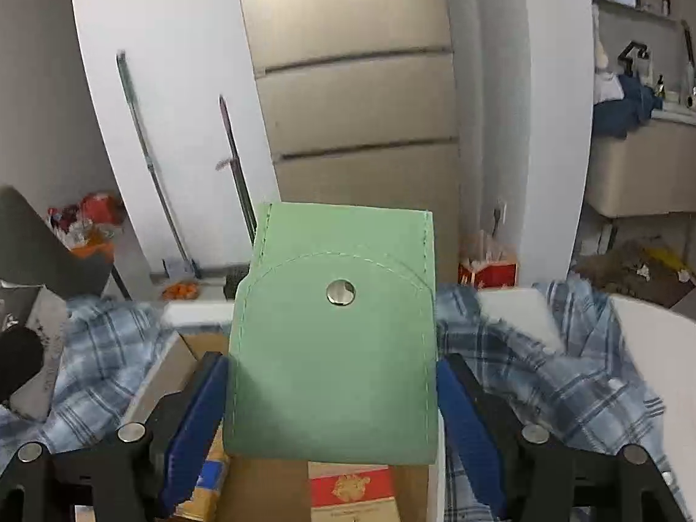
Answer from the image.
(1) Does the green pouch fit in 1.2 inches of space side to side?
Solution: No.
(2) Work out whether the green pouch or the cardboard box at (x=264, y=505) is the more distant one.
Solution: The cardboard box.
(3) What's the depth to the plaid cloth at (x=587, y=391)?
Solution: 8.9 inches.
